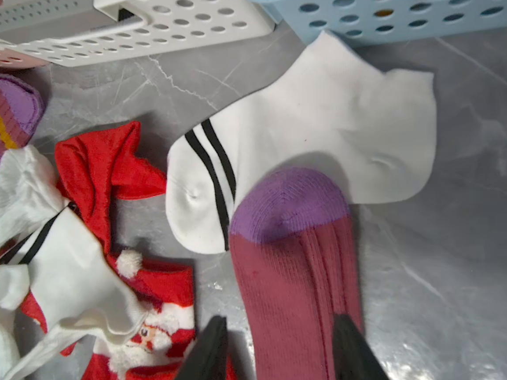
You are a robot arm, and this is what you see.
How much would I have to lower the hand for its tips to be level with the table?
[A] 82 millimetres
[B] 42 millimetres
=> A
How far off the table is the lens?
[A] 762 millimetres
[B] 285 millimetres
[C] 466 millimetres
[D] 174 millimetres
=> D
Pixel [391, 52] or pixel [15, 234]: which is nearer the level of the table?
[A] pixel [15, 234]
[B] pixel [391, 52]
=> B
